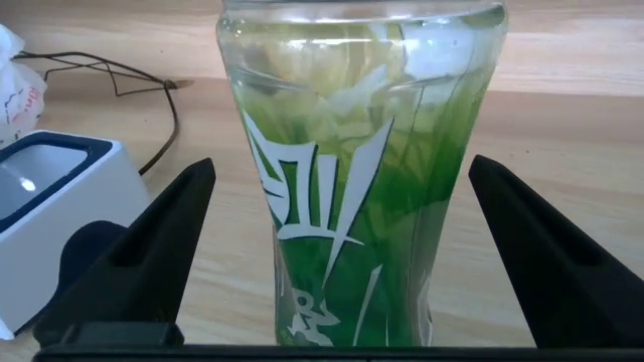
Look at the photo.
camera-to-surface at <136, 152> distance: 36.5cm
the surface at <490, 133> to the surface at <142, 85> straight line: 53.0cm
real distance the surface at <118, 92> to the surface at <136, 152>: 23.8cm
